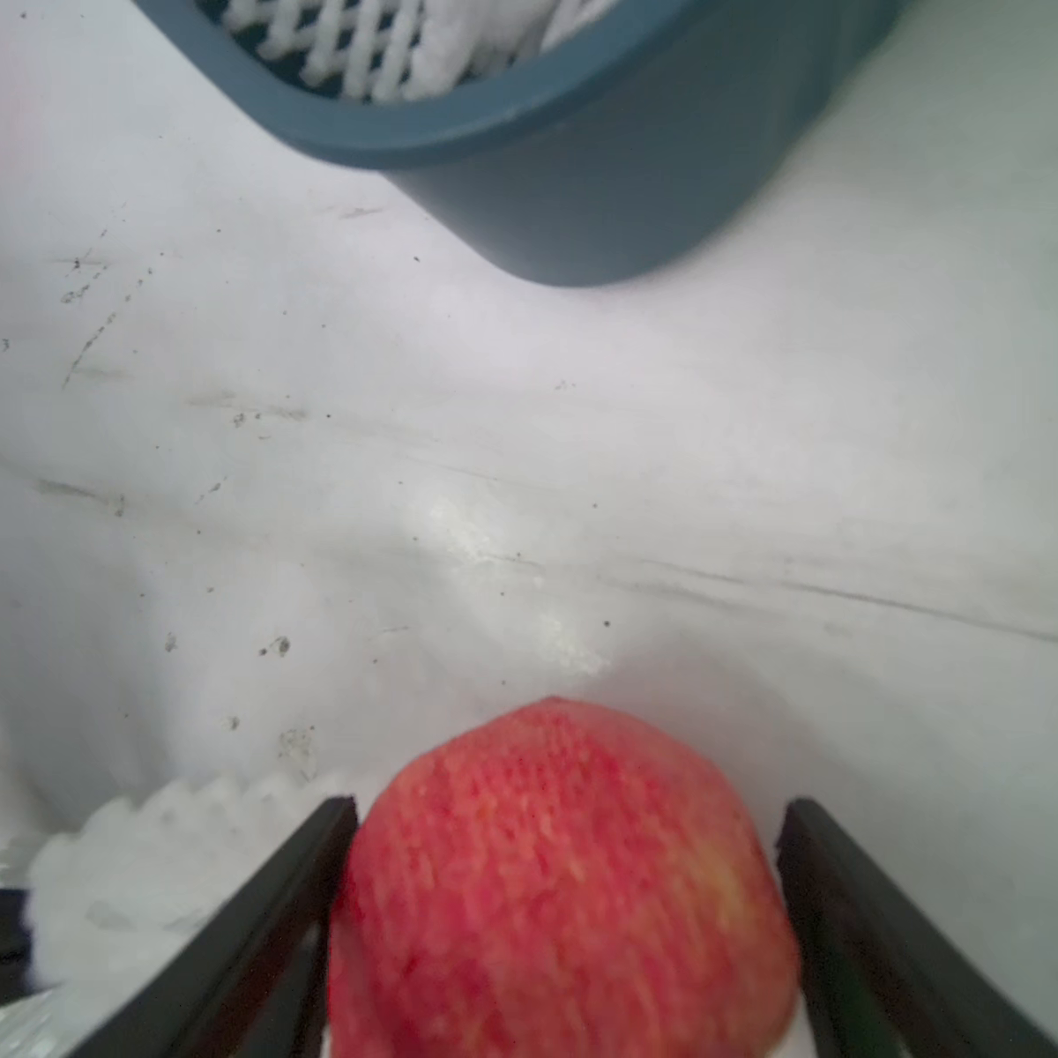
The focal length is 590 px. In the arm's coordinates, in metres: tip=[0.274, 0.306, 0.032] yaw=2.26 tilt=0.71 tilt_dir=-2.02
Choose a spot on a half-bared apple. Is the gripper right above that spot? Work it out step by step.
Half-bared apple: at (565, 907)
Where the gripper would land: (572, 846)
Offset right in the image ≈ 0.008 m
Offset up in the image ≈ 0.002 m
Image right, in the arm's axes = (cos(yaw), sin(yaw)) = (cos(2.26), sin(2.26)) = (-0.636, 0.772)
Image up, in the arm's axes = (-sin(yaw), cos(yaw)) = (-0.772, -0.636)
Move = offset right × image right + offset up × image up = 0.008 × (-0.636, 0.772) + 0.002 × (-0.772, -0.636) = (-0.007, 0.005) m
Target = tip + move = (0.274, 0.306) + (-0.007, 0.005) = (0.267, 0.311) m
Distance to move = √((-0.007)² + 0.005²) = 0.009 m
Lined up (within 0.02 m)? 0.009 < 0.02, so yes
